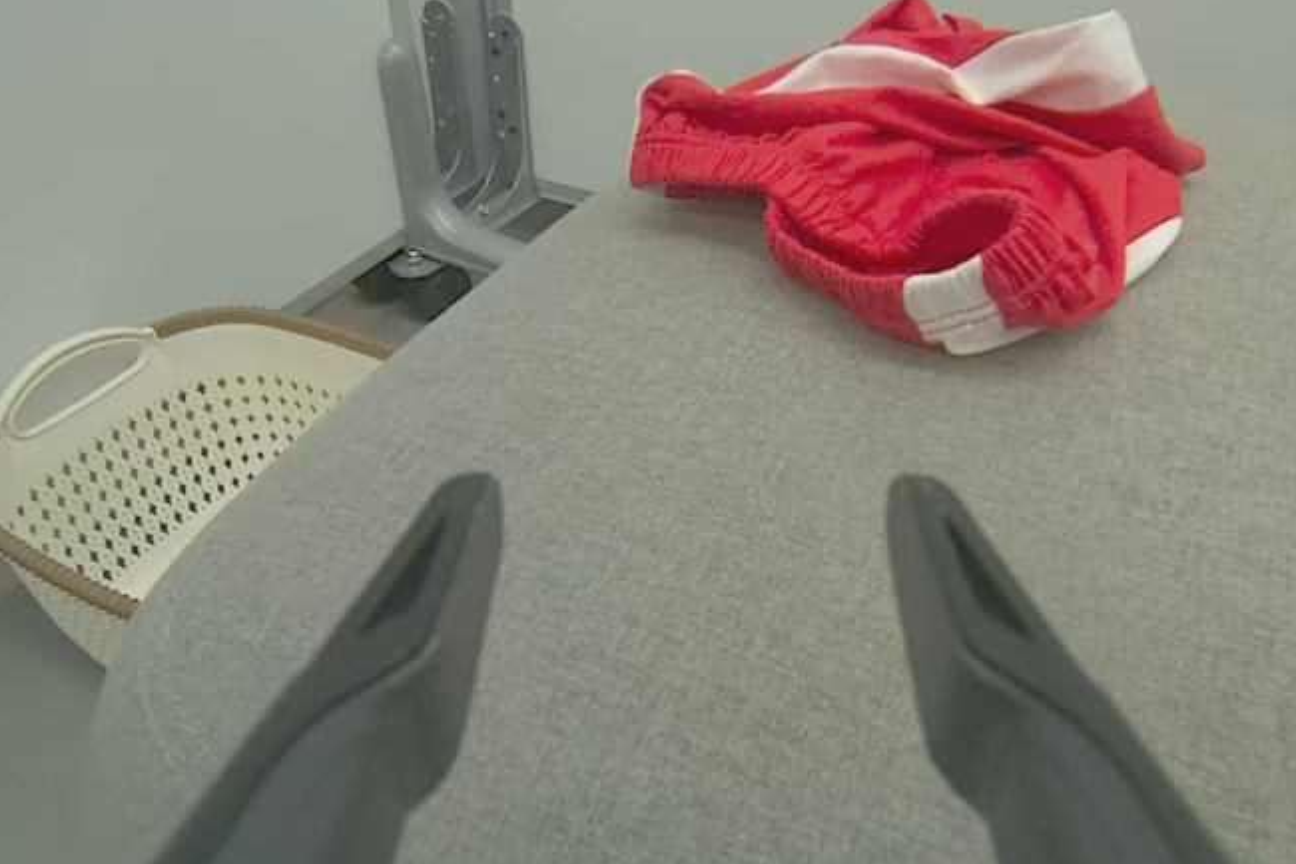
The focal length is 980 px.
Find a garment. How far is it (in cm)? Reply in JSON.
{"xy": [960, 158], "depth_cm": 34.2}
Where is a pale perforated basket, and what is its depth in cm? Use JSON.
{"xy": [92, 487], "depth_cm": 62.6}
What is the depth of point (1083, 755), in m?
0.071
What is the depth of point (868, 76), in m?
0.347
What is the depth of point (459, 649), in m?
0.087
